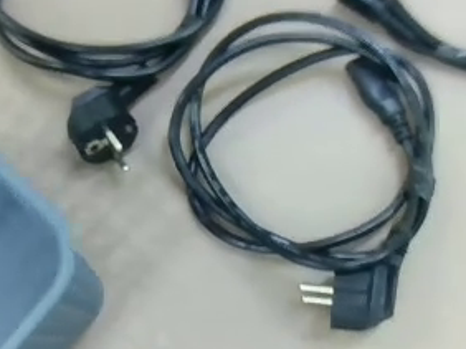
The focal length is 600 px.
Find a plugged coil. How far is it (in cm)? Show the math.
Pixel: (303, 151)
Edges: (202, 65), (419, 230)
Size in the image = sqrt((419 - 202)^2 + (230 - 65)^2) = 273 px
Physical size ≈ 15.6 cm
Depth = focal length * physical size / size in the image = 600 * 15.6 / 273 = 34.3 cm
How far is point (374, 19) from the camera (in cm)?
36.4
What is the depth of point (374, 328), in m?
0.341
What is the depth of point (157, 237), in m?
0.346
